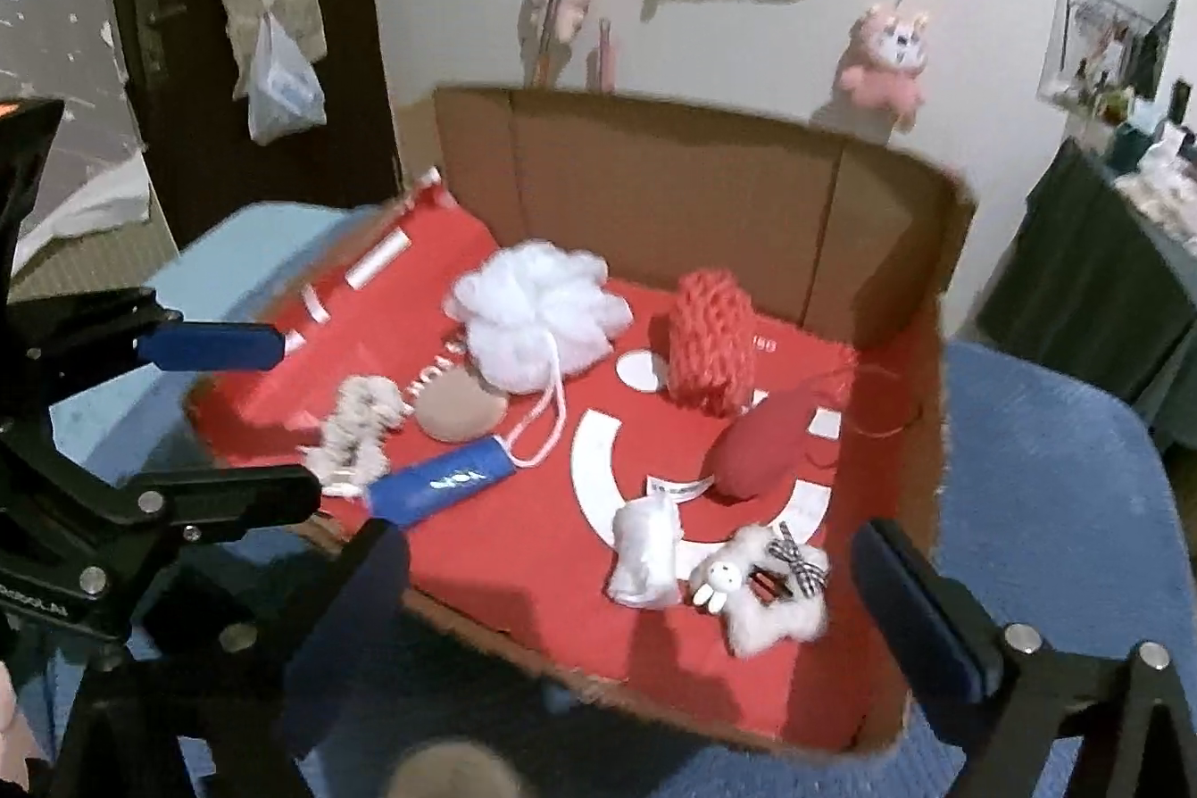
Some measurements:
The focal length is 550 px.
the red knobbly sponge at [713, 317] grip opening:
4.5 cm
nearer of the red knobbly sponge at [713, 317] and the blue tube at [411, 494]:
the blue tube
the red knobbly sponge at [713, 317] longest visible dimension:
7.9 cm
camera depth of the blue cloth:
23.9 cm
